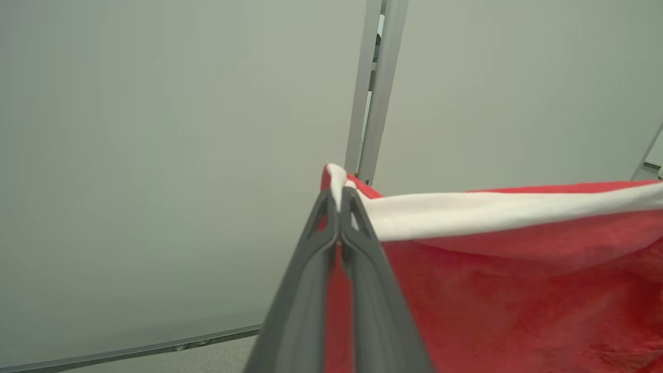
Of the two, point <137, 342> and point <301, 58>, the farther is point <137, 342>.
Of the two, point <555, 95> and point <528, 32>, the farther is point <555, 95>.
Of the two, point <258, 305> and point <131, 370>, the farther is point <258, 305>.
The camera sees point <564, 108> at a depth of 679 mm.
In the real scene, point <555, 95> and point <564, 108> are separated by 55 mm, point to point.
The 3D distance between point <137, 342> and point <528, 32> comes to 1125 mm.
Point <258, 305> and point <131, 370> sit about 366 mm from each other.
